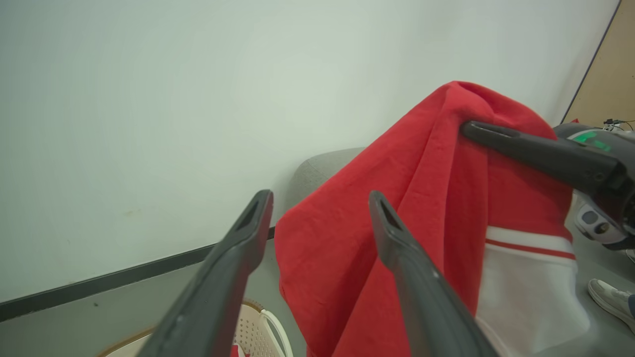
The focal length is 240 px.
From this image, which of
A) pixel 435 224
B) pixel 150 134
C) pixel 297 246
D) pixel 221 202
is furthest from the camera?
pixel 221 202

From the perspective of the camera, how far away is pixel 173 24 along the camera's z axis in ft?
1.417

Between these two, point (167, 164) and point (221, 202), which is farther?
point (221, 202)

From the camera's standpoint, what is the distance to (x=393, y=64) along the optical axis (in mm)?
798

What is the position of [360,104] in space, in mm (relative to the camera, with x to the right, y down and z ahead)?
(139, -286, 797)

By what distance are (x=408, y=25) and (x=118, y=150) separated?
0.871 metres

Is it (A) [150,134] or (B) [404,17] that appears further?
(B) [404,17]

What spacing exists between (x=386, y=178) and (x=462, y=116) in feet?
0.218

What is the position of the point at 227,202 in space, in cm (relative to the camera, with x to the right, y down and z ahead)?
(-25.9, 3.4, 68.3)

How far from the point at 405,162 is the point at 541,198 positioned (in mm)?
91

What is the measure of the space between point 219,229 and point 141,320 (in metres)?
0.279

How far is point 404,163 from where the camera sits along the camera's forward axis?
0.173 m

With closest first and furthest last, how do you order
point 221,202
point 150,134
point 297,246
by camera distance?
point 297,246
point 150,134
point 221,202

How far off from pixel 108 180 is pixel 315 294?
1.781 feet

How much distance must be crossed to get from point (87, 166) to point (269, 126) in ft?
1.307

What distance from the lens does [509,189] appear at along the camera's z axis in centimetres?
16.2

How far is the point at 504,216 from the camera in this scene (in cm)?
16.4

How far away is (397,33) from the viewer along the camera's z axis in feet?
2.430

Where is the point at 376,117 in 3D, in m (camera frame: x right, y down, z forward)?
(0.212, -0.266, 0.878)

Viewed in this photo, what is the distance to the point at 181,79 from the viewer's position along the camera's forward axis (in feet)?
1.576

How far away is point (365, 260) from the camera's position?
0.172 meters

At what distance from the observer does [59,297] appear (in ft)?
1.702

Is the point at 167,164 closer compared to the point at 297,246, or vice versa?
the point at 297,246
